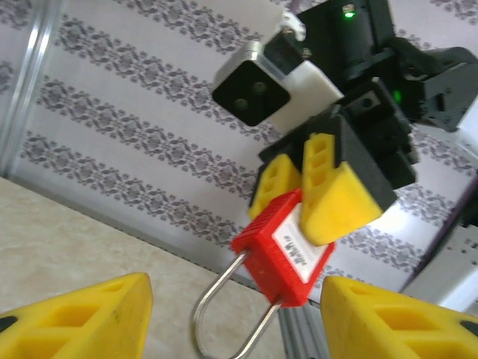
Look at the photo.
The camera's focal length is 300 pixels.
I'm aiming for the padlock: left or right from here?
right
How far in front of the tool tip does the padlock sit along the tool axis, ignoring sideways offset?
~29 mm
